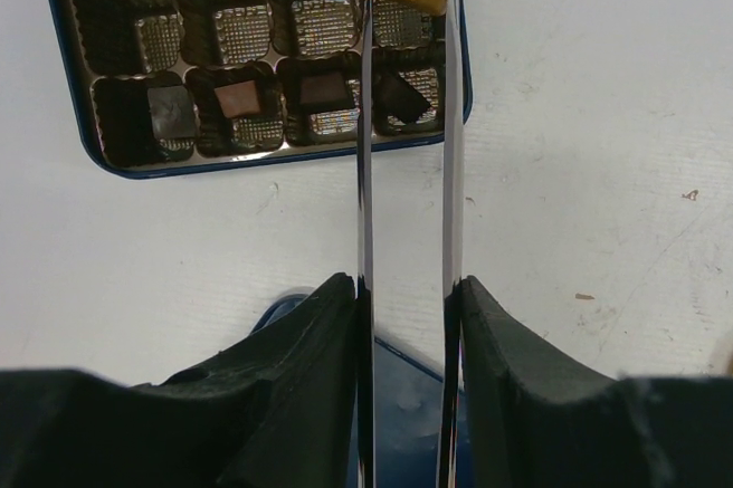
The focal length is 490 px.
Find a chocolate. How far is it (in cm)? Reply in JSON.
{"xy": [400, 102], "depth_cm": 24.9}
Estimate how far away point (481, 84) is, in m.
0.284
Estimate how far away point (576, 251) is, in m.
0.303
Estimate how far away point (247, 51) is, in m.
0.235
